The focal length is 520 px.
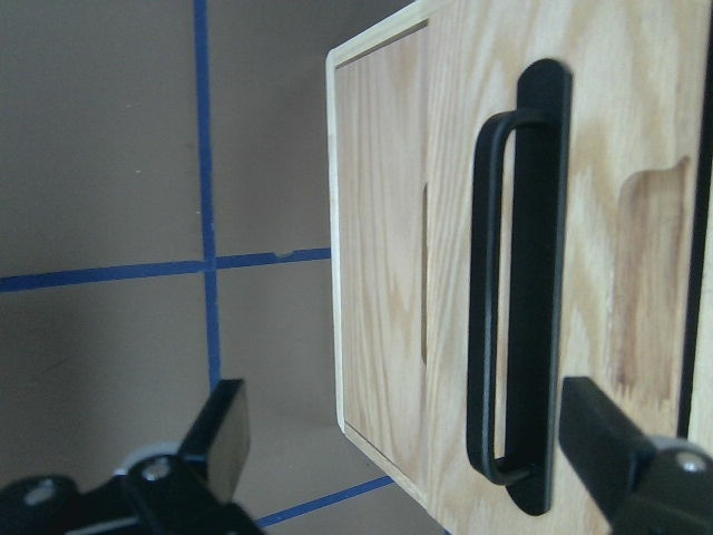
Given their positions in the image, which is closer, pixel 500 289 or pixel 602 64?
pixel 602 64

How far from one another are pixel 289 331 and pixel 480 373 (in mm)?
245

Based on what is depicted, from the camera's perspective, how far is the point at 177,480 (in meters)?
0.097

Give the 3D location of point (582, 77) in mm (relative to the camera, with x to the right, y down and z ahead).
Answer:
(84, -73, 201)

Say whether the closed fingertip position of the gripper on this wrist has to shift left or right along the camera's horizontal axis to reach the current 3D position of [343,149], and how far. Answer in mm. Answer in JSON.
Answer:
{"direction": "left", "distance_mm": 29}

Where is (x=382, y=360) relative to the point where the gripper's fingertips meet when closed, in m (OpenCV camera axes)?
(0.001, 0.031, 0.222)

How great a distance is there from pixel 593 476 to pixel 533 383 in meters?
0.102

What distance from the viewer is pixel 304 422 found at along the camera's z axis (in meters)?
0.455

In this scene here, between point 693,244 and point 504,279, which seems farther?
point 504,279

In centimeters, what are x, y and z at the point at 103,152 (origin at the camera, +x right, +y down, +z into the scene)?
(-17.9, -7.8, 35.5)

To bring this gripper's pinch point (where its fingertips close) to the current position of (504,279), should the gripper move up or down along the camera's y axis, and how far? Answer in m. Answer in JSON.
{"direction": "up", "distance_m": 0.033}

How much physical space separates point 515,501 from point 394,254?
0.167 metres

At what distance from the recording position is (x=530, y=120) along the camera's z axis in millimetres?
207

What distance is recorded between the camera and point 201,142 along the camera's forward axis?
38.4cm

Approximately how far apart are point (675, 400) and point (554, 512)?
0.258 feet

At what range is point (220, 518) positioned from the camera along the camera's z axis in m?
0.080

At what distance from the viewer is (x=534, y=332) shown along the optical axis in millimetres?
221

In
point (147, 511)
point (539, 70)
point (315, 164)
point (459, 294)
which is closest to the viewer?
point (147, 511)

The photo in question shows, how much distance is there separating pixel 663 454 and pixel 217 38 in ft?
1.249

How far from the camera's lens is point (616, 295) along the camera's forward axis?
0.649 feet

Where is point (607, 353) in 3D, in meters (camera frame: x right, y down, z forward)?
(0.094, 0.034, 0.202)

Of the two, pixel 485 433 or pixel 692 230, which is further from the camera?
pixel 485 433

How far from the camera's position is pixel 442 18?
0.893 feet

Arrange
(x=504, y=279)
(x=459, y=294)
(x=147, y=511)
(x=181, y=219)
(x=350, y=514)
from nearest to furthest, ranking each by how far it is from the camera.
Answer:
(x=147, y=511) → (x=504, y=279) → (x=459, y=294) → (x=181, y=219) → (x=350, y=514)

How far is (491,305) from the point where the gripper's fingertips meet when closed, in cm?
6.8

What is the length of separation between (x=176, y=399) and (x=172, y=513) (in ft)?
1.113

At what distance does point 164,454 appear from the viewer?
10.9cm
